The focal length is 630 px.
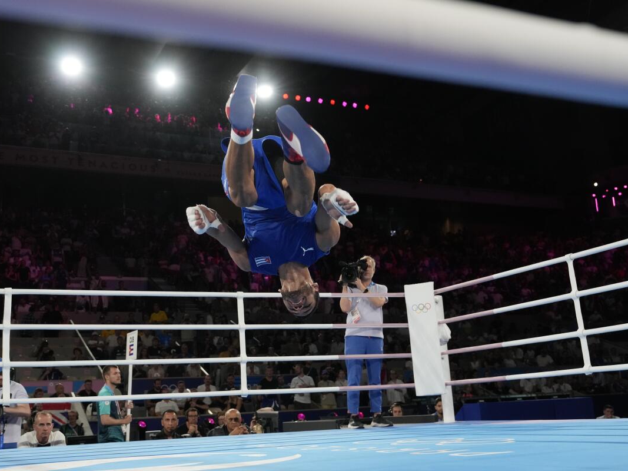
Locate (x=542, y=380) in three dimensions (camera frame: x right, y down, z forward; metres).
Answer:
(3.80, 2.41, 10.54)

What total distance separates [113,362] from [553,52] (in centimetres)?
395

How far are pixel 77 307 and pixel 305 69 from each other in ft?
24.1

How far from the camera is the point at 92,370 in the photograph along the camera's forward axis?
9.01 meters

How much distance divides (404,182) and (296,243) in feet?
42.7

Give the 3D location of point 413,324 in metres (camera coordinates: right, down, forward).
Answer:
(0.78, 0.70, 4.98)

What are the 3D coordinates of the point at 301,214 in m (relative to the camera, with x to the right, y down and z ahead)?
(-0.08, -0.12, 3.62)

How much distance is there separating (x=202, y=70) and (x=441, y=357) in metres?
10.4

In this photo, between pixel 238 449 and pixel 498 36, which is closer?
pixel 498 36

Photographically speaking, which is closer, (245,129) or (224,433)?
(245,129)

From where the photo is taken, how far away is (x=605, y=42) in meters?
0.61

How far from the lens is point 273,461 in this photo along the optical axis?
2397 mm

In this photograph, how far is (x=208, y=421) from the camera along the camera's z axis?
278 inches

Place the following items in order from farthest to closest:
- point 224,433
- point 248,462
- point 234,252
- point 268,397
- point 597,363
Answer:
point 597,363, point 268,397, point 224,433, point 234,252, point 248,462

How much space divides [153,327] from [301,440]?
1.45 meters

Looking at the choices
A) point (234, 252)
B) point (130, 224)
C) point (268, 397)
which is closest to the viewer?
point (234, 252)

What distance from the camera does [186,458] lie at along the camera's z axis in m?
2.75

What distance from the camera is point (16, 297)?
10.3 metres

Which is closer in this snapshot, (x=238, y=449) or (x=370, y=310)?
(x=238, y=449)

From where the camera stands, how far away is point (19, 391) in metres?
5.10

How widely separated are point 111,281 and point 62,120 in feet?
13.3

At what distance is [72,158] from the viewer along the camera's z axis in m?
13.1

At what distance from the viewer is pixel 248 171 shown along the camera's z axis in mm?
3422
